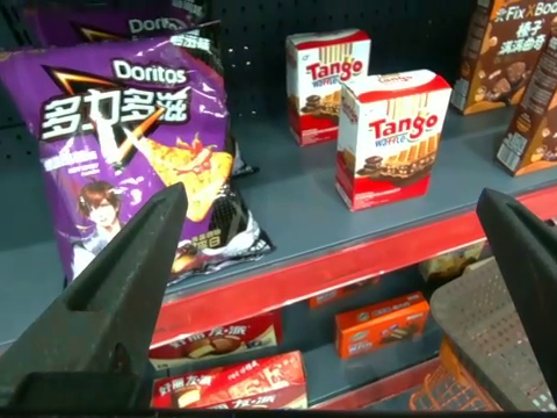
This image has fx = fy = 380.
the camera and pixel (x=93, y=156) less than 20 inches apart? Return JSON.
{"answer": true}
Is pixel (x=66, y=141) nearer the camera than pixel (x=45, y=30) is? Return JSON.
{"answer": true}
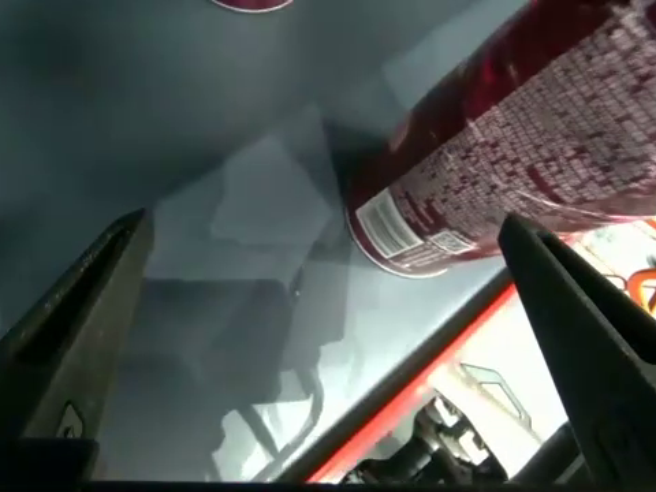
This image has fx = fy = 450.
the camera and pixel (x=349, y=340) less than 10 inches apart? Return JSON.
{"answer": true}
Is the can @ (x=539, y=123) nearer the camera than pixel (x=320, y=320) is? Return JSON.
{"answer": true}
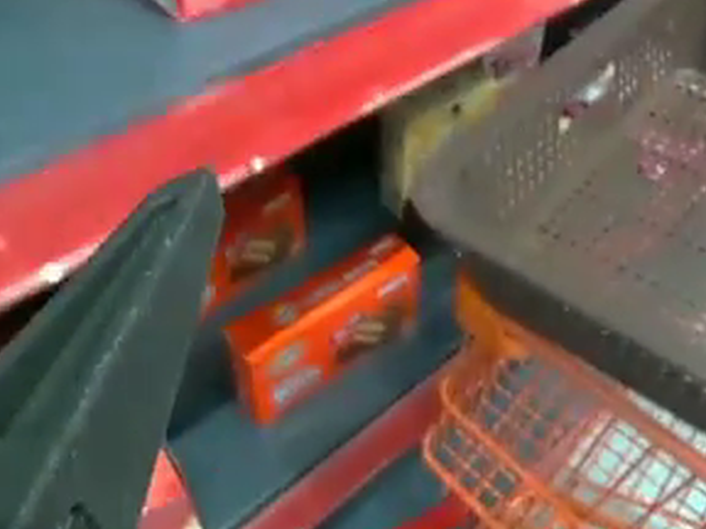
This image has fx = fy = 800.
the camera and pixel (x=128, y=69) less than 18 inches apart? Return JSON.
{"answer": true}
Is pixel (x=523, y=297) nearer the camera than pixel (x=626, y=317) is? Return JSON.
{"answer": false}
